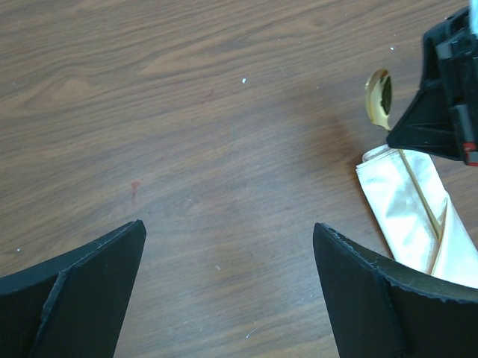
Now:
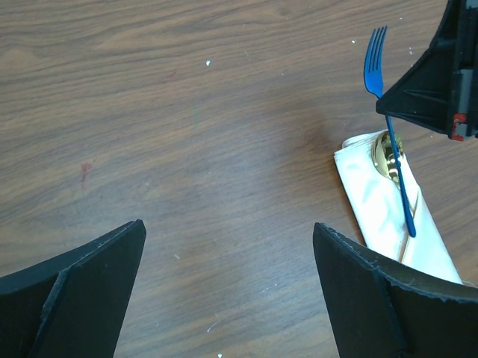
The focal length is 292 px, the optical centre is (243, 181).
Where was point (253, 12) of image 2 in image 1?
[288, 25]
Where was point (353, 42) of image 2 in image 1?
[392, 48]
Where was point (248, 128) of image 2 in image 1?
[283, 144]
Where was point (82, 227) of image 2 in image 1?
hidden
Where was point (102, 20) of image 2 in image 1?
[145, 45]
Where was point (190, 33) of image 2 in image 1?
[227, 52]
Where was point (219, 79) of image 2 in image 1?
[255, 96]
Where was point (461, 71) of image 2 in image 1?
moved
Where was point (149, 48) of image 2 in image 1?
[188, 70]
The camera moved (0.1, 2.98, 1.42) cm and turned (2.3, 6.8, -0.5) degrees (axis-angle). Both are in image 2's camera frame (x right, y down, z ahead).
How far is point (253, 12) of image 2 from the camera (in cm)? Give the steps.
Match in image 1: (288, 25)
Lens distortion: small
With the camera's turn undone = (288, 25) rotated by (-2.3, -6.8, 0.5) degrees = (254, 42)
Disparity in y = 42 - 12 = 30 px
Pixels from centre = 42 - 181 = -139 px
Depth = (focal length * move down - pixels from centre * move ahead) / disparity = (292 * 2.98 - (-139) * 1.42) / 30 = (870.16 - (-197.38)) / 30 = 1067.54 / 30 = 35.6 cm
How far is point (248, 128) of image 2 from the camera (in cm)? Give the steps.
Match in image 1: (283, 144)
Lens distortion: small
With the camera's turn undone = (283, 144) rotated by (-2.3, -6.8, 0.5) degrees = (248, 156)
Disparity in y = 156 - 128 = 28 px
Pixels from centre = 156 - 181 = -25 px
Depth = (focal length * move down - pixels from centre * move ahead) / disparity = (292 * 2.98 - (-25) * 1.42) / 28 = (870.16 - (-35.5)) / 28 = 905.66 / 28 = 32.3 cm
